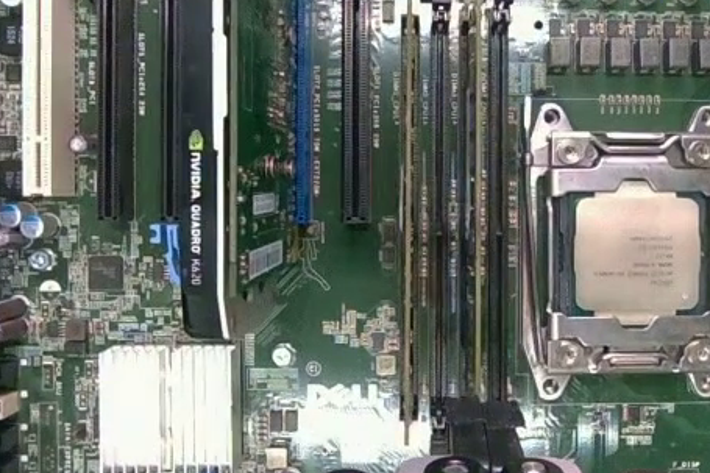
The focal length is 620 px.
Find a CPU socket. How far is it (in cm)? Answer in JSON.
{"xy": [629, 244], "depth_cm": 21.1}
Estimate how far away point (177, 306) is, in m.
0.213
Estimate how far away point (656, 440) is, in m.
0.218
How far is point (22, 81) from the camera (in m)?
0.211
